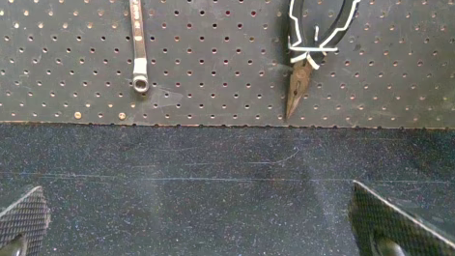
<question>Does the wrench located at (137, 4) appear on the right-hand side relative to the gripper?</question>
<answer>No</answer>
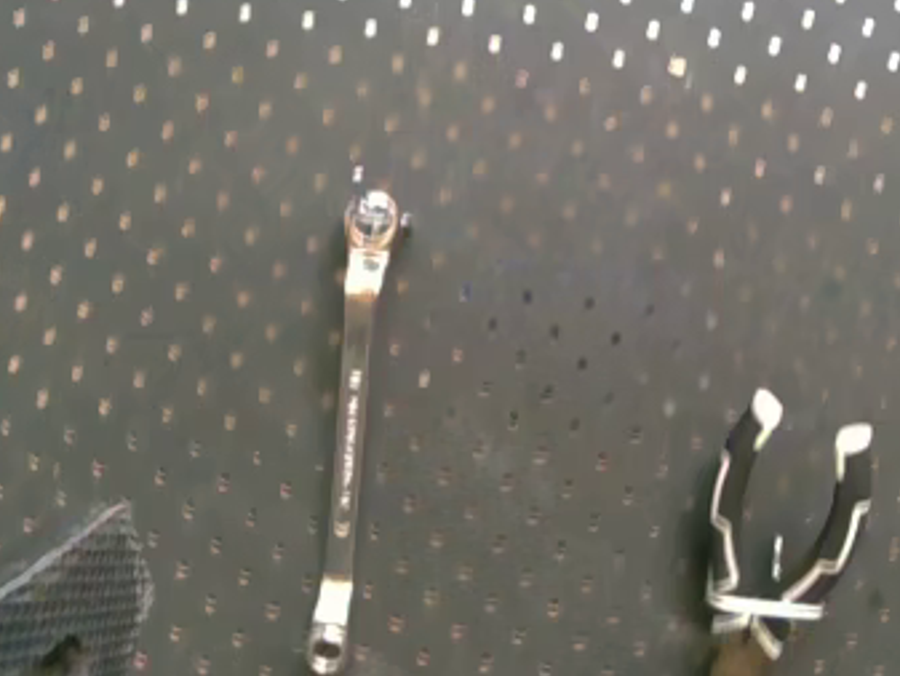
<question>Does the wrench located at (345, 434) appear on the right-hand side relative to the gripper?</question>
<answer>No</answer>
